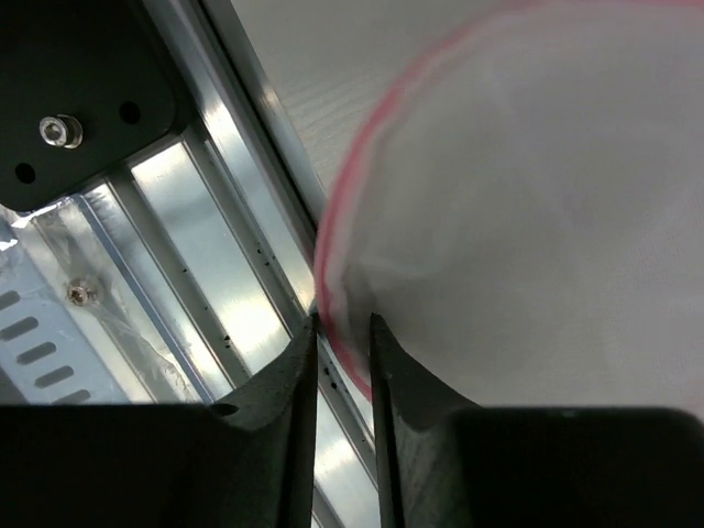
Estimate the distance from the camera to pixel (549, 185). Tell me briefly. About 12.7 centimetres from the camera.
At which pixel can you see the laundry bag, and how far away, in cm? (528, 198), 12.8 centimetres
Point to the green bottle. I can't tell, because I don't see any green bottle.
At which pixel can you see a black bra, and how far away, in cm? I'd need a view that shows the black bra, and this one doesn't.
